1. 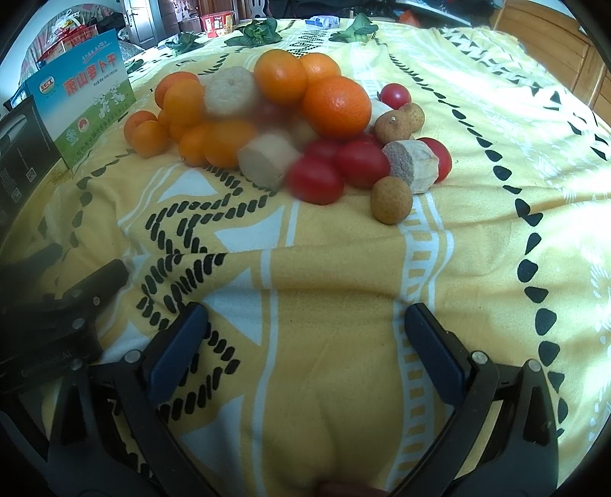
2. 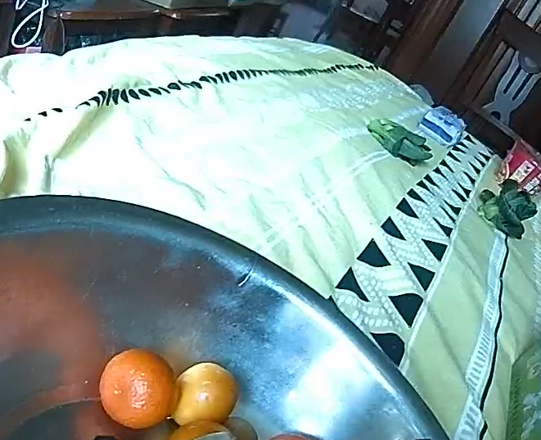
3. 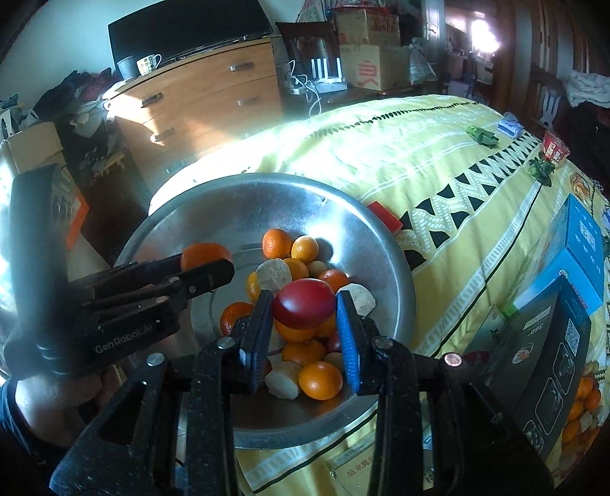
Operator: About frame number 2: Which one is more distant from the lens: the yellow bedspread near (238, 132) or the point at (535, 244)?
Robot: the point at (535, 244)
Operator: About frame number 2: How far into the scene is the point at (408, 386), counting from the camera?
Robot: 25.9 centimetres
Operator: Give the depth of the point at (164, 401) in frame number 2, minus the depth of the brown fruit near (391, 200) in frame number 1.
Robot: 11.3 centimetres
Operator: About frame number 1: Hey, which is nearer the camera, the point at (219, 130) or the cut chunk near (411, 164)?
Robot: the cut chunk near (411, 164)
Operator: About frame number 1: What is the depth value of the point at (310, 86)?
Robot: 12.0 centimetres
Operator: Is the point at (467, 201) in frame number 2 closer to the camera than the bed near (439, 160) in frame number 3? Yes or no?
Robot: no
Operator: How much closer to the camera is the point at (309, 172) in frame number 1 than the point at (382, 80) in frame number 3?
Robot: 105.1 centimetres
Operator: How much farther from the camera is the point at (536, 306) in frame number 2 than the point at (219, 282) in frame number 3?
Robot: 45.8 centimetres
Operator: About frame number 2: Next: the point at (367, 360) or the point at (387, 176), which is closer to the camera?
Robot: the point at (367, 360)
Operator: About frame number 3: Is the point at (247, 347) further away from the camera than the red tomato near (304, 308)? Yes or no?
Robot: no
